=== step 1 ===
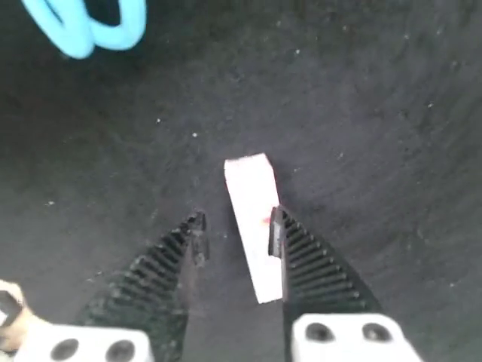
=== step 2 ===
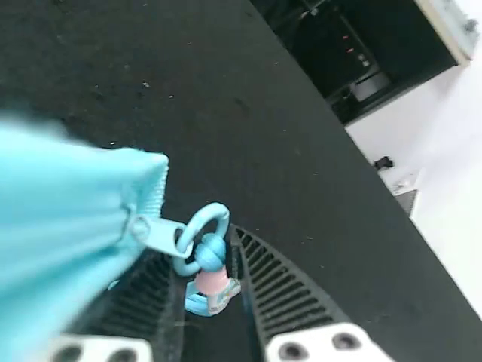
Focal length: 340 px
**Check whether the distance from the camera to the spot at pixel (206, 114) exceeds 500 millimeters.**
nope

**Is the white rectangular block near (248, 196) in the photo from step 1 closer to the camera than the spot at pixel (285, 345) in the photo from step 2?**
nope

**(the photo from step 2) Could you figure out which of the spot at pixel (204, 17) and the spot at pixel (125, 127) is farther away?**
the spot at pixel (204, 17)

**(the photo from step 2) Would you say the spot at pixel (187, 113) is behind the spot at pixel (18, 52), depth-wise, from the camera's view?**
yep

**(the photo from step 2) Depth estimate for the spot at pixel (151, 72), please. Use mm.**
approx. 224 millimeters

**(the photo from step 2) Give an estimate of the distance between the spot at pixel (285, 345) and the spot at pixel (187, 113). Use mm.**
approx. 181 millimeters

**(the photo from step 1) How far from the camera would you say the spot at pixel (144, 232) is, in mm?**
approx. 146 millimeters

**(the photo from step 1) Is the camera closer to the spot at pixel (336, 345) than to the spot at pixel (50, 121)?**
yep

